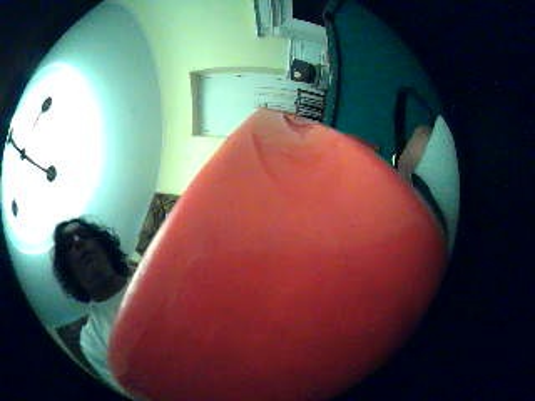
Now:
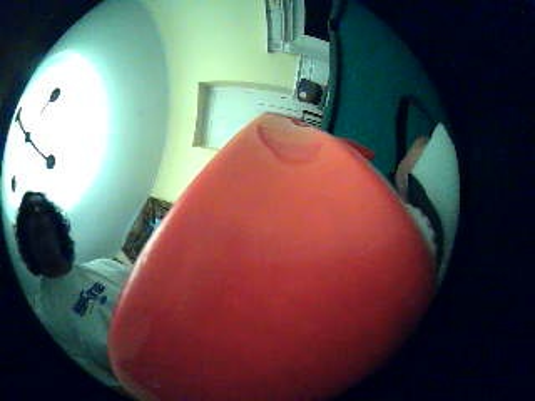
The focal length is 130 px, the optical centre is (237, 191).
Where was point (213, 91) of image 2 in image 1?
[205, 77]
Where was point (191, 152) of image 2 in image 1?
[191, 144]
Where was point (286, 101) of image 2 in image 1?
[280, 81]
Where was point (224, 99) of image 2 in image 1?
[218, 84]
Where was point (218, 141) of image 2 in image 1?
[217, 128]
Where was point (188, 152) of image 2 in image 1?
[187, 144]
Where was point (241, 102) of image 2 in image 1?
[235, 87]
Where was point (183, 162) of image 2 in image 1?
[184, 154]
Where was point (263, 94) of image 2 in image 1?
[256, 77]
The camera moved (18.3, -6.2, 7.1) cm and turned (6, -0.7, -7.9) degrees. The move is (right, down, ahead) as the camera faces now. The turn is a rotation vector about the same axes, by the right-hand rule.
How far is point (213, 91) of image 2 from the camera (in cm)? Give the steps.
In image 1: (205, 77)
Lens distortion: too large to triangulate
Depth ≈ 228.3 cm
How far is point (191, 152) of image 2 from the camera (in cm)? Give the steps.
In image 1: (191, 144)
Lens distortion: small
Without the rotation = (191, 144) rotated by (-6, 0.7, 7.9) degrees = (200, 154)
Shift in x = 200 - 191 = 9 px, too small to triangulate
Depth ≈ 275.4 cm
